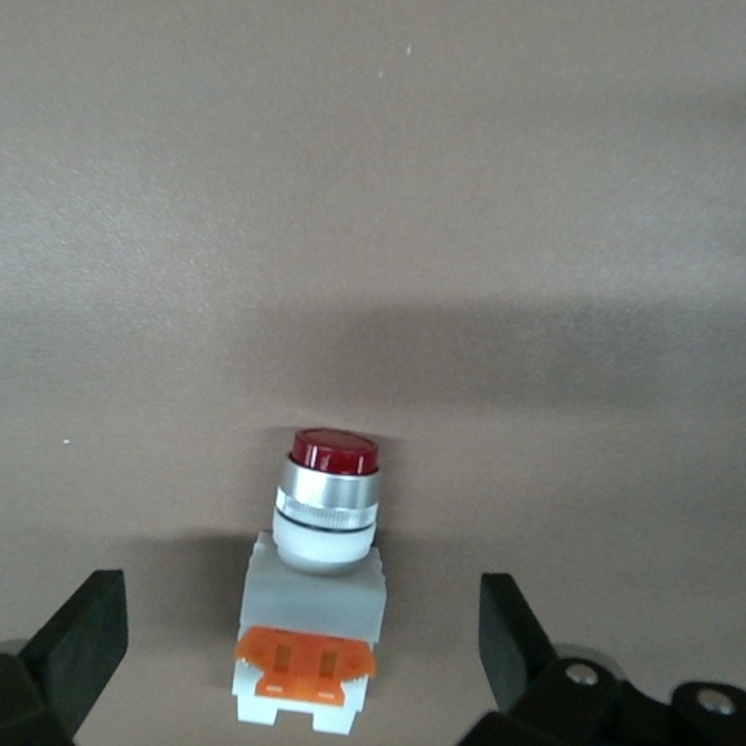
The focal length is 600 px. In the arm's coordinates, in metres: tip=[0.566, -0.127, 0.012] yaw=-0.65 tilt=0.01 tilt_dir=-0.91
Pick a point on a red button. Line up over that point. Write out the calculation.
Red button: pixel (316, 597)
Where the gripper would land: (302, 607)
Offset right in the image ≈ 0.004 m
Offset up in the image ≈ 0.007 m
Image right, in the arm's axes = (cos(yaw), sin(yaw)) = (cos(-0.65), sin(-0.65)) = (0.796, -0.605)
Image up, in the arm's axes = (-sin(yaw), cos(yaw)) = (0.605, 0.796)
Move = offset right × image right + offset up × image up = 0.004 × (0.796, -0.605) + 0.007 × (0.605, 0.796) = (0.007, 0.003) m
Target = tip + move = (0.566, -0.127) + (0.007, 0.003) = (0.573, -0.124) m
Length of the move = √(0.007² + 0.003²) = 0.008 m
Lined up to begin with (within 0.02 m)? 0.008 < 0.02, so yes
